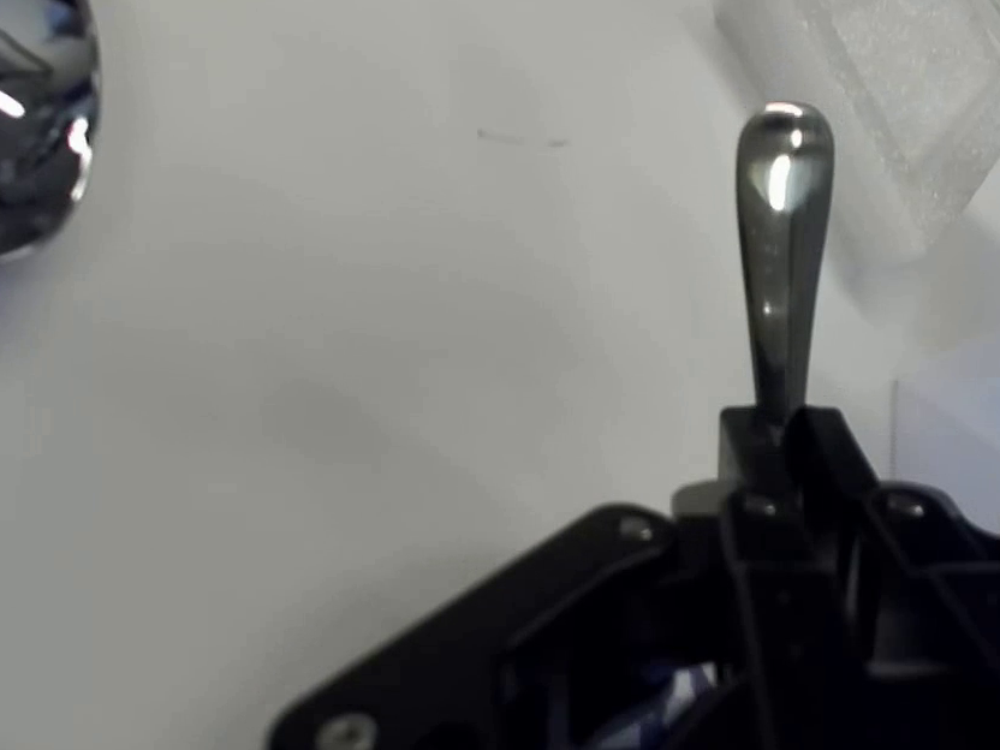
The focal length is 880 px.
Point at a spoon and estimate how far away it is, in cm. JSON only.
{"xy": [784, 224], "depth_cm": 17.4}
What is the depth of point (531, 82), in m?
0.248
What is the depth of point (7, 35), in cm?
13.1
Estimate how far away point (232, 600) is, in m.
0.160
